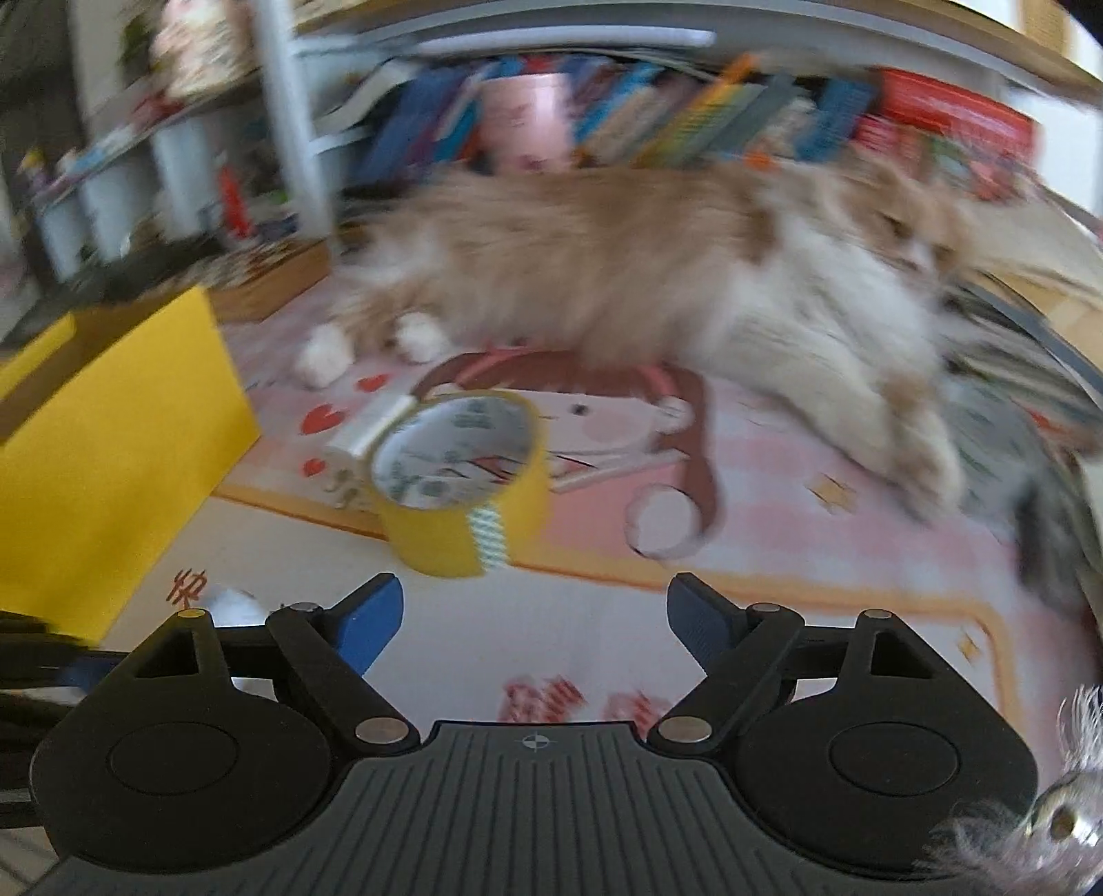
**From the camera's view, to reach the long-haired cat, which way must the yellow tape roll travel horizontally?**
right

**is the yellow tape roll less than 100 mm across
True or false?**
True.

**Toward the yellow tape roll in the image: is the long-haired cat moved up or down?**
down

